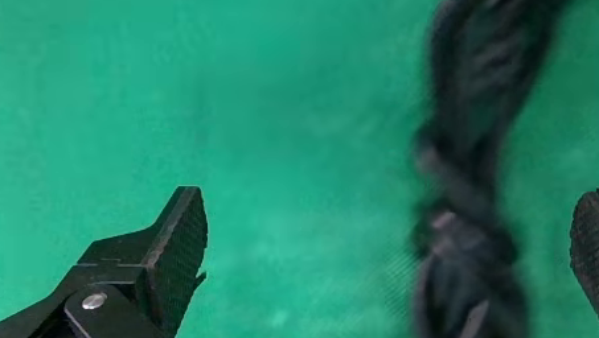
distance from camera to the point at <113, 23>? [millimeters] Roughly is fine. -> Estimated at 208 millimeters.
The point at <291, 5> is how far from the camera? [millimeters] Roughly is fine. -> It's 190 millimeters away.
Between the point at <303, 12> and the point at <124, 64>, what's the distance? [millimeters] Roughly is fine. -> About 69 millimeters, straight-line.
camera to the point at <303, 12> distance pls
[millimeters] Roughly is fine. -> Looks like 190 millimeters.
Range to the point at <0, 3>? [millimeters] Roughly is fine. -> It's about 216 millimeters away.
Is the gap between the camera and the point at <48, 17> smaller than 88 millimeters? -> No
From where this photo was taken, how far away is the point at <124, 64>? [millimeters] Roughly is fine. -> 210 millimeters, roughly.
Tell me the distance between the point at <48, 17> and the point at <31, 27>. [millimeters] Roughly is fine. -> Somewhere around 8 millimeters.
